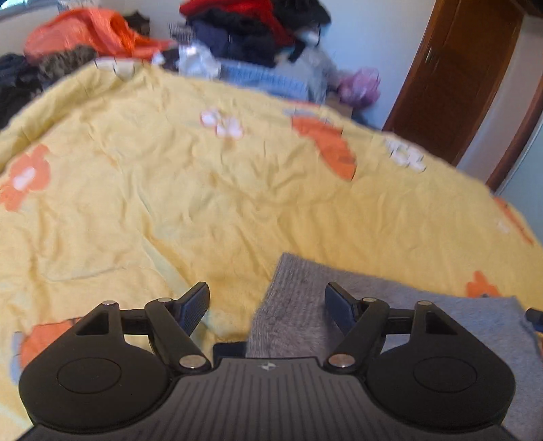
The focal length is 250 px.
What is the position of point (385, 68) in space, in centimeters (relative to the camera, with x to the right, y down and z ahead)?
(94.9, -127.8, 160.0)

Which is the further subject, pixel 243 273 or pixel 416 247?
pixel 416 247

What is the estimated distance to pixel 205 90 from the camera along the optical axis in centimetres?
36.9

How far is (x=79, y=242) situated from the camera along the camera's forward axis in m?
0.157

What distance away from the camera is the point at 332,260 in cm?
21.1

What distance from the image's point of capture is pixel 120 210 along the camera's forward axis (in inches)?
7.30

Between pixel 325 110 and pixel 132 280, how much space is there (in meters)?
0.451

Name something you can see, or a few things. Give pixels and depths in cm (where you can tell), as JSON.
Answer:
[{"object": "yellow bedspread", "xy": [204, 190], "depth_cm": 22.1}, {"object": "orange bag", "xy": [95, 34]}, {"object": "small grey knit garment", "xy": [400, 305]}, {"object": "brown wooden door", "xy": [465, 68]}]

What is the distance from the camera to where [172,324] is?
0.079 m

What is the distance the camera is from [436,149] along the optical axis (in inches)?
75.28

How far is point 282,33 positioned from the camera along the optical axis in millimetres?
1154

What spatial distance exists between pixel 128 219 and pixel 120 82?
301 millimetres

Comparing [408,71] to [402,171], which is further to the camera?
[408,71]

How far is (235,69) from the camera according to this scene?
0.557 m

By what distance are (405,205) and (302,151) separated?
15.4 centimetres

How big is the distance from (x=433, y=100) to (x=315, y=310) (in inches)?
90.98

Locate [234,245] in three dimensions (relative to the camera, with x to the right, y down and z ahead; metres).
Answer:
(-0.025, 0.015, 0.192)

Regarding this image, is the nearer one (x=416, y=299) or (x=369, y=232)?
(x=416, y=299)
